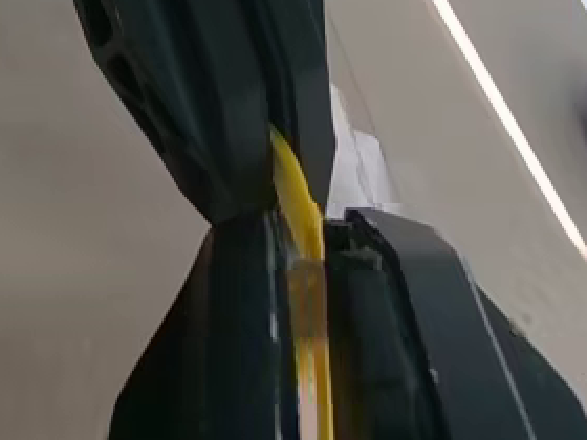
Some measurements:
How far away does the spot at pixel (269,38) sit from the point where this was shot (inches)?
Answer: 4.8 in
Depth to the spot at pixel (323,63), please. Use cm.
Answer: 12.6 cm
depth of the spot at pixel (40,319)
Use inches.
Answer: 7.4 in
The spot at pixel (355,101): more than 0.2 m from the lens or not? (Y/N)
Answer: Y
